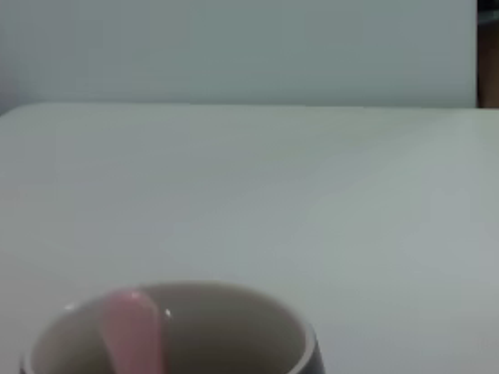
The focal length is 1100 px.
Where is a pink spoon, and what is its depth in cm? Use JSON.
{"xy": [131, 317], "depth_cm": 33.0}
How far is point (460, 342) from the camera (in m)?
0.478
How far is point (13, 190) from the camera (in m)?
0.729
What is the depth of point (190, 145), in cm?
80.0
